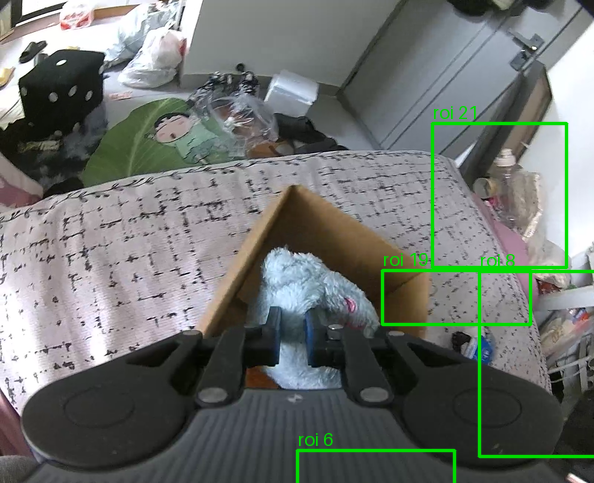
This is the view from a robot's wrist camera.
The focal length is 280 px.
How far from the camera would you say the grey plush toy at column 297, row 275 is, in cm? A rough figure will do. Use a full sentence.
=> The camera is separated from the grey plush toy at column 297, row 275 by 15 cm.
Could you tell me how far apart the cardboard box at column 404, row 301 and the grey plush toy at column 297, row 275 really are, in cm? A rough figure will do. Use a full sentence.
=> The vector from the cardboard box at column 404, row 301 to the grey plush toy at column 297, row 275 has a length of 14 cm.
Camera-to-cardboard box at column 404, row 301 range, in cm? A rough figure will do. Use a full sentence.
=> The cardboard box at column 404, row 301 lies at roughly 24 cm from the camera.
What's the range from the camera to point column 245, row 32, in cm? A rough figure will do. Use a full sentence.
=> The distance between the camera and point column 245, row 32 comes out to 87 cm.
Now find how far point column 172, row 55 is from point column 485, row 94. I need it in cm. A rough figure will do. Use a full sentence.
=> Taking depth into account, point column 485, row 94 and point column 172, row 55 are 126 cm apart.
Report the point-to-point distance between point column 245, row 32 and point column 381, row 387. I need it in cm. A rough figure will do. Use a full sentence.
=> Point column 245, row 32 and point column 381, row 387 are 125 cm apart.
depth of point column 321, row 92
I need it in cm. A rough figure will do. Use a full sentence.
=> The camera sees point column 321, row 92 at a depth of 136 cm.
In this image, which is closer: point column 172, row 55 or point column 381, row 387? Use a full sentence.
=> When point column 172, row 55 and point column 381, row 387 are compared by distance to the camera, the closer is point column 381, row 387.
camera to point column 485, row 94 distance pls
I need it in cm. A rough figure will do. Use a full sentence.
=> The z-distance from the camera to point column 485, row 94 is 77 cm.
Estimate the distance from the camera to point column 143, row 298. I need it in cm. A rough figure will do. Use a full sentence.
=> The z-distance from the camera to point column 143, row 298 is 21 cm.
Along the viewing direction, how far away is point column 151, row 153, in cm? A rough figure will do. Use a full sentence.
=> The camera sees point column 151, row 153 at a depth of 78 cm.
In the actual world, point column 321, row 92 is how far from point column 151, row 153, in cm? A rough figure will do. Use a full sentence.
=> Point column 321, row 92 and point column 151, row 153 sit about 101 cm from each other.
